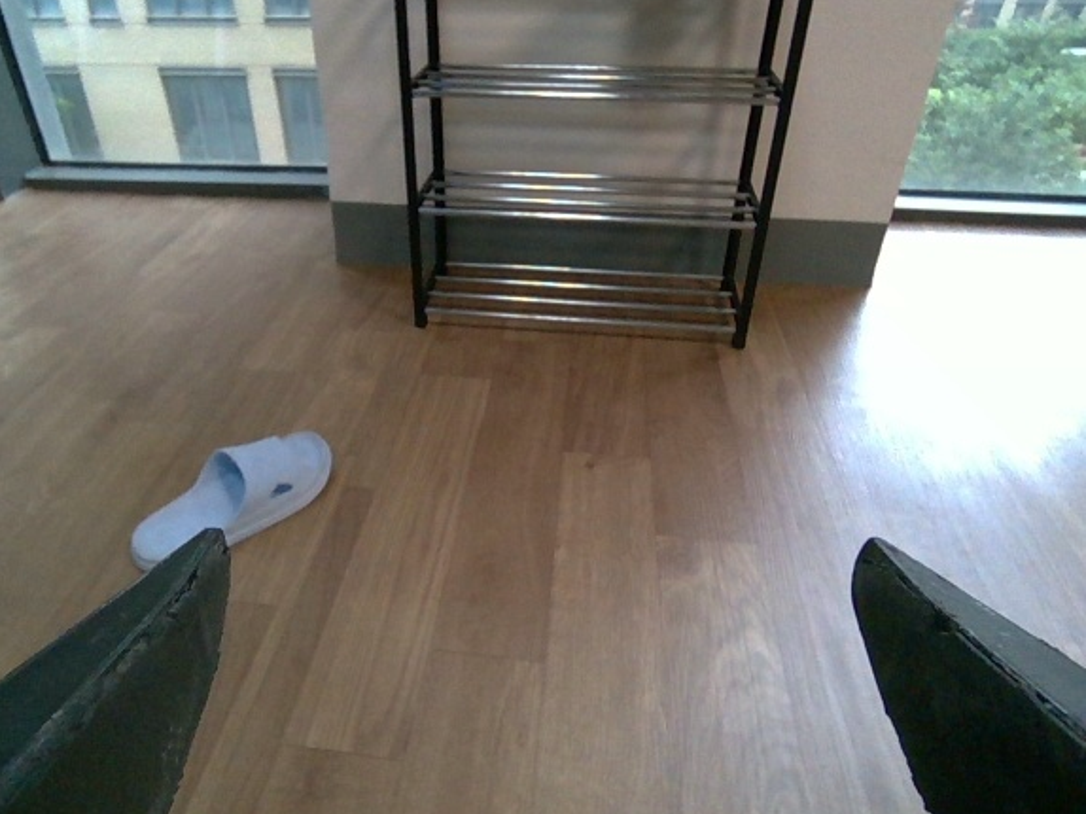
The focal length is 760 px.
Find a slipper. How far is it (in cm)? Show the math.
Pixel: (256, 483)
Edges: (132, 544), (328, 446)
Size in pixels = sqrt((328 - 132)**2 + (544 - 446)**2) = 219 px
Physical size ~ 23.8 cm
Distance from the camera = focal length * physical size / size in pixels = 760 * 23.8 / 219 = 82.6 cm
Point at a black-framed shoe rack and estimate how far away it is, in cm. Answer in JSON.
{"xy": [538, 294], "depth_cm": 133.7}
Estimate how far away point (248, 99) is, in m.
1.773
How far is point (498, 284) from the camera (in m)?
1.369
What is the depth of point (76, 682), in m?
0.069
